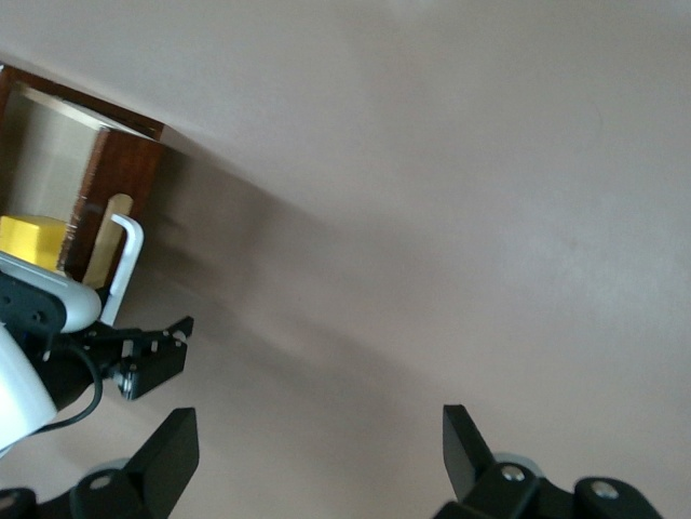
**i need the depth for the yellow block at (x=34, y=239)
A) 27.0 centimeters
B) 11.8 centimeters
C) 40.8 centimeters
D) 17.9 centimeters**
C

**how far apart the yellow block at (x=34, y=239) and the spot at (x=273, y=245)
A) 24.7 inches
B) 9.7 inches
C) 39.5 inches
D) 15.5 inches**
B

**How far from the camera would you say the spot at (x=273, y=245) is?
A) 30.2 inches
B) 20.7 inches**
B

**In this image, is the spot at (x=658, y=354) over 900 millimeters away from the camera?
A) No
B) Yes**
A

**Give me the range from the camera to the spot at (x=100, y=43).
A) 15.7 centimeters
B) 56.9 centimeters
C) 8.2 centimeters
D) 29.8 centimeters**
B

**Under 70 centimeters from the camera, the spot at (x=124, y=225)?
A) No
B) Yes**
B

